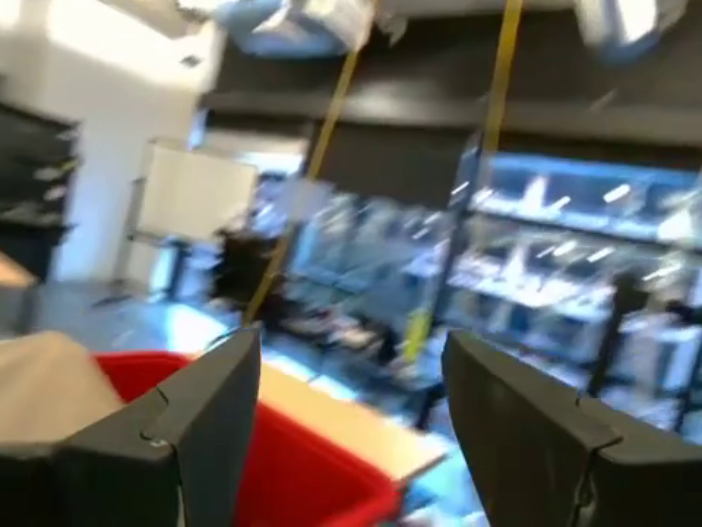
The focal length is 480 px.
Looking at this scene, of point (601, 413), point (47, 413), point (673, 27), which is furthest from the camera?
point (673, 27)

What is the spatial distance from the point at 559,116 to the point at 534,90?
25.2 centimetres

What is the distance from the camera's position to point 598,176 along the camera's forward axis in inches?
118.08

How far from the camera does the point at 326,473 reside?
21.70 inches

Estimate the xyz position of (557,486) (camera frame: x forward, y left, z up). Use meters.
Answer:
(0.066, -0.028, -0.030)

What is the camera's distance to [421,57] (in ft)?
11.79

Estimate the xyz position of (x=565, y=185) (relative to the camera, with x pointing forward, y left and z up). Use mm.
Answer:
(3087, -1338, 491)

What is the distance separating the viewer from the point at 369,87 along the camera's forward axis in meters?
3.76

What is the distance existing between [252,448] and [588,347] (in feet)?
10.67

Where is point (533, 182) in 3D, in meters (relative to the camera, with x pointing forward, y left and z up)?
(3.181, -1.174, 0.526)

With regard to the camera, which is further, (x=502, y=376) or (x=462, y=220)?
(x=462, y=220)

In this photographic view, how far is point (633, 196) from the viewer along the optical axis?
9.526 ft

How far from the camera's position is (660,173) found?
9.327ft

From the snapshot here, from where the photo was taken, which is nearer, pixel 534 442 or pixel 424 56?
pixel 534 442

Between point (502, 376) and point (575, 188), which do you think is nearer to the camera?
point (502, 376)

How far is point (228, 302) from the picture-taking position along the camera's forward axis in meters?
2.46

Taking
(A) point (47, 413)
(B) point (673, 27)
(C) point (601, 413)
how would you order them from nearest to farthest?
(C) point (601, 413) → (A) point (47, 413) → (B) point (673, 27)

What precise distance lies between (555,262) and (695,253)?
70.2 centimetres

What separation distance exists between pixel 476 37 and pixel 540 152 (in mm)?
965

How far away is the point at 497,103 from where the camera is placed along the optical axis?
3.27 metres

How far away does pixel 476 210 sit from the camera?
3.34m

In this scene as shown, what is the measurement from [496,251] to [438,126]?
3.316ft

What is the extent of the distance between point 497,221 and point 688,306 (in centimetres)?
223.8
